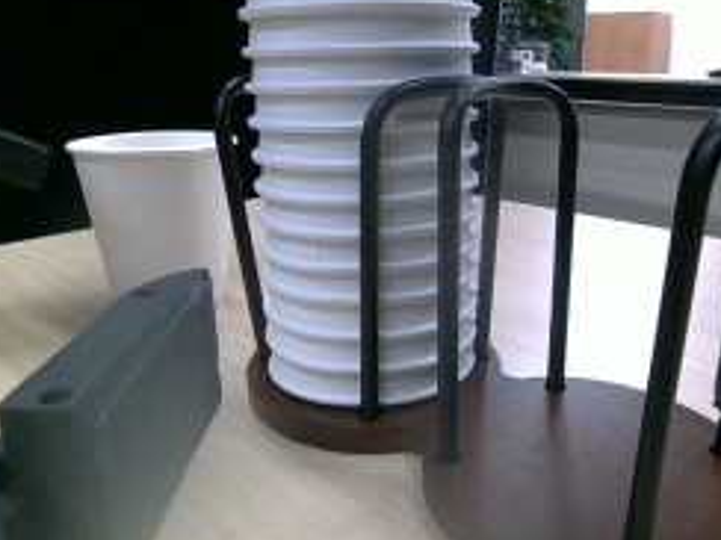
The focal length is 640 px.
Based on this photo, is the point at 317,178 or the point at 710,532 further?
the point at 317,178

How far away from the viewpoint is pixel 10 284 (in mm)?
428

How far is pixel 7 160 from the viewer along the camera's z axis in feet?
1.128

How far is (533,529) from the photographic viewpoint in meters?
0.175

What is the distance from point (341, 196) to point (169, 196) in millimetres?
164

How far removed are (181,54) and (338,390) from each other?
1.243 metres

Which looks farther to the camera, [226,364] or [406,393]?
[226,364]

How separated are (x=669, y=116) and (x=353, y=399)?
56.85 inches

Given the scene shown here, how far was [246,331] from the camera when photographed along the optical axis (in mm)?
341

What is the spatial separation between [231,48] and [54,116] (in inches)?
15.74

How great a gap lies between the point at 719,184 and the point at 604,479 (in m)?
1.412

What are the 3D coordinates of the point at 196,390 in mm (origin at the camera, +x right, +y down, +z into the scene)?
(-23, 17, 93)

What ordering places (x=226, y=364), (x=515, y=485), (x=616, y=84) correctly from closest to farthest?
(x=515, y=485)
(x=226, y=364)
(x=616, y=84)

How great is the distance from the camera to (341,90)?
0.203m

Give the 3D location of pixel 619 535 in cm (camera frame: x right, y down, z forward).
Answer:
(7.1, 7.3, 17.0)

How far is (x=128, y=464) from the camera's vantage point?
7.2cm

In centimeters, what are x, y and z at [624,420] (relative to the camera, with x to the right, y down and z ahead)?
(9.4, 5.4, 22.2)

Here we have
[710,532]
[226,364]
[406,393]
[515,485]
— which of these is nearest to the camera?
[710,532]

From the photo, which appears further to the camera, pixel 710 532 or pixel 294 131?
pixel 294 131

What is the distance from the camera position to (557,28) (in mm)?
4332

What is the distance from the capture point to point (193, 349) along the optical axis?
3.62 inches

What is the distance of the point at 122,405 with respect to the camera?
7.1cm

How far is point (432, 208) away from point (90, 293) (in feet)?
0.876
